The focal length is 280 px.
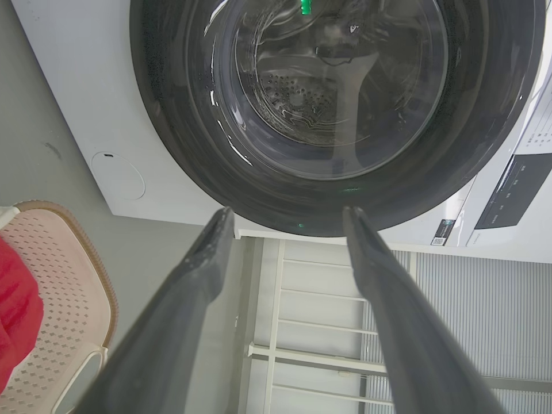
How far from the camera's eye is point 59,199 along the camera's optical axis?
0.559 metres

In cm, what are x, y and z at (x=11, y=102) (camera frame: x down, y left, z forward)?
(-17.0, 42.8, 45.8)

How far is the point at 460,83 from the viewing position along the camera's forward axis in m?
0.331

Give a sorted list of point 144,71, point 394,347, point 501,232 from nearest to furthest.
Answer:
1. point 394,347
2. point 144,71
3. point 501,232

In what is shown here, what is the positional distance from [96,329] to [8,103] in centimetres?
40.2

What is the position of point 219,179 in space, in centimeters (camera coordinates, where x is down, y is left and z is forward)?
(-4.6, 9.3, 47.4)

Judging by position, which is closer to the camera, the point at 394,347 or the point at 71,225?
the point at 394,347

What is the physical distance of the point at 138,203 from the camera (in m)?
0.622

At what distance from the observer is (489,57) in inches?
11.75

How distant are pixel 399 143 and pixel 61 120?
61.5 centimetres

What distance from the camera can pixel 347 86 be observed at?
431mm

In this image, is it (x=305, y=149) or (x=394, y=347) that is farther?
(x=305, y=149)

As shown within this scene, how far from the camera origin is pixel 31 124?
1.621 feet

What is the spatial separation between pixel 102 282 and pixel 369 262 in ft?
1.692

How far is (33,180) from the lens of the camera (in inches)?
19.94

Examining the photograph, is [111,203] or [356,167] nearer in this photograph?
[356,167]

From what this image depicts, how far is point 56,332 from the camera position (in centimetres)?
50.4

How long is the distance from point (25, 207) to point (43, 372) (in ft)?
0.938

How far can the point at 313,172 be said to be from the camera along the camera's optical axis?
1.588 ft

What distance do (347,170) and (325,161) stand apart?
42 millimetres

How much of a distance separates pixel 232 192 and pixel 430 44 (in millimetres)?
356

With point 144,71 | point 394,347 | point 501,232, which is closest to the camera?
point 394,347

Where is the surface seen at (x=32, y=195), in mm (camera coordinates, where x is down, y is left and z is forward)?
(-20, 427, 508)
